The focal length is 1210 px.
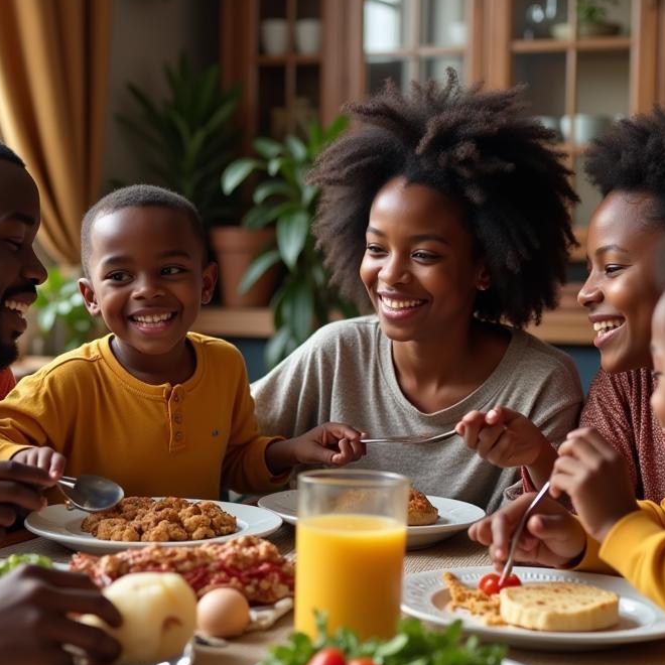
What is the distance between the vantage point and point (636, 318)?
6.09 ft

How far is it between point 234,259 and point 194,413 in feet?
8.26

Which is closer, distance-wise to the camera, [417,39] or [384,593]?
[384,593]

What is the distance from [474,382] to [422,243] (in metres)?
0.27

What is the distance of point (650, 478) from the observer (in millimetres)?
1872

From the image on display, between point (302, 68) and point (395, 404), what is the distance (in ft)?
9.42

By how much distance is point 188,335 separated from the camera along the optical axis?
2.14m

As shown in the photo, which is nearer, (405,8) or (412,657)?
(412,657)

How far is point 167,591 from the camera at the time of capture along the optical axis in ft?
3.48

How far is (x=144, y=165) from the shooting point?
4.69 metres

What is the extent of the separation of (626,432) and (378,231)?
555 millimetres

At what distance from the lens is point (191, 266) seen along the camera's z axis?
203 centimetres

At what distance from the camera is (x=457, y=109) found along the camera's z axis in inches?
86.3

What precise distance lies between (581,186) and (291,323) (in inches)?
45.1

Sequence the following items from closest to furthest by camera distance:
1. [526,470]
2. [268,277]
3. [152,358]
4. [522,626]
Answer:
[522,626], [526,470], [152,358], [268,277]

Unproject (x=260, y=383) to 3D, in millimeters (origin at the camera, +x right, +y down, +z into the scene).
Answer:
(-137, 96, 2301)

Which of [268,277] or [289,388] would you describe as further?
[268,277]

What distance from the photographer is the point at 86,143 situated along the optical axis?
4.07 meters

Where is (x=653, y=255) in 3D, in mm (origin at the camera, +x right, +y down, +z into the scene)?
(491, -118, 1852)

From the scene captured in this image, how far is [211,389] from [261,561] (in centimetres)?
73

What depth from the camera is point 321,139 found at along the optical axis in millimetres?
4319

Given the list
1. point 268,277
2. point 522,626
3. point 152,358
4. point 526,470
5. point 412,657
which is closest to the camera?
point 412,657

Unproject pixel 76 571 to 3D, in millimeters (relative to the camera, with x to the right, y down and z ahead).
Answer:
(-242, 226, 1150)
